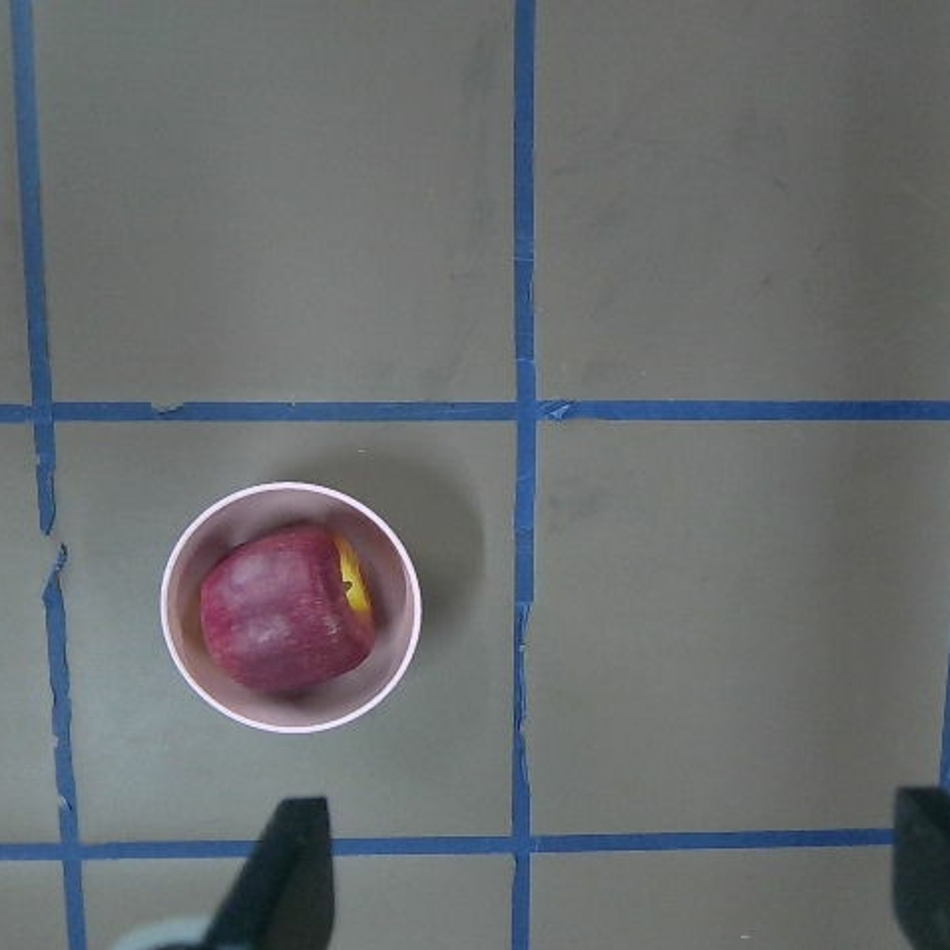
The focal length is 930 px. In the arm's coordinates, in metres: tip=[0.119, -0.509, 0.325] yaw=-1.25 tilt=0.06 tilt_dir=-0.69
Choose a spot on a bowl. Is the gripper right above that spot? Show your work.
Bowl: at (251, 512)
Going straight down, the gripper lands at: (536, 547)
Offset right in the image ~ -0.142 m
Offset up in the image ~ 0.024 m
Image right, in the arm's axes = (cos(yaw), sin(yaw)) = (cos(-1.25), sin(-1.25)) = (0.315, -0.949)
Image up, in the arm's axes = (-sin(yaw), cos(yaw)) = (0.949, 0.315)
Move = offset right * image right + offset up * image up = -0.142 * (0.315, -0.949) + 0.024 * (0.949, 0.315) = (-0.022, 0.142) m
Goal = tip + move = (0.119, -0.509) + (-0.022, 0.142) = (0.097, -0.367) m
Length of the move = sqrt((-0.022)**2 + 0.142**2) = 0.144 m
Lined up (within 0.02 m)? 0.144 >= 0.02, so no
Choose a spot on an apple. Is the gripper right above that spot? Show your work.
Apple: at (287, 616)
Going straight down, the gripper lands at: (536, 547)
Offset right in the image ~ -0.117 m
Offset up in the image ~ -0.021 m
Image right, in the arm's axes = (cos(yaw), sin(yaw)) = (cos(-1.25), sin(-1.25)) = (0.315, -0.949)
Image up, in the arm's axes = (-sin(yaw), cos(yaw)) = (0.949, 0.315)
Move = offset right * image right + offset up * image up = -0.117 * (0.315, -0.949) + (-0.021) * (0.949, 0.315) = (-0.057, 0.104) m
Goal = tip + move = (0.119, -0.509) + (-0.057, 0.104) = (0.062, -0.405) m
Length of the move = sqrt((-0.057)**2 + 0.104**2) = 0.119 m
Lined up (within 0.02 m)? 0.119 >= 0.02, so no
